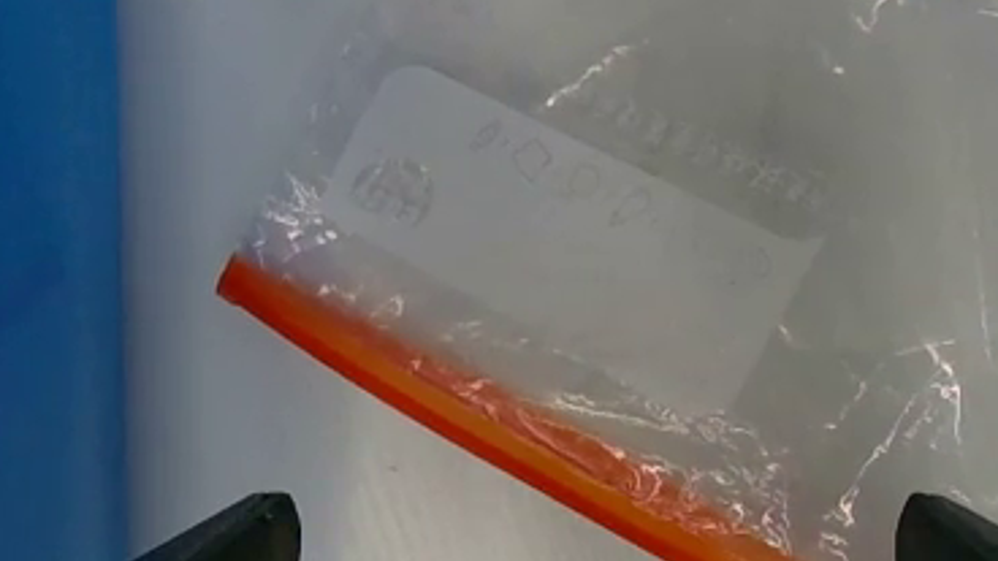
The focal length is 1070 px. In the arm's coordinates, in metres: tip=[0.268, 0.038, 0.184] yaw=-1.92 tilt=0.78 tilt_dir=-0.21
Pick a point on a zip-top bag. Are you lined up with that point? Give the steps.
Zip-top bag: pixel (812, 128)
Where the gripper would land if lowered straight down: (676, 391)
Offset right in the image ≈ 0.039 m
Offset up in the image ≈ 0.077 m
Image right, in the arm's axes = (cos(yaw), sin(yaw)) = (cos(-1.92), sin(-1.92)) = (-0.342, -0.940)
Image up, in the arm's axes = (-sin(yaw), cos(yaw)) = (0.940, -0.342)
Move = offset right × image right + offset up × image up = 0.039 × (-0.342, -0.940) + 0.077 × (0.940, -0.342) = (0.059, -0.063) m
New position = tip + move = (0.268, 0.038) + (0.059, -0.063) = (0.327, -0.025) m
Distance to move = √(0.059² + (-0.063)²) = 0.086 m
Lined up (within 0.02 m)? 0.086 ≥ 0.02, so no
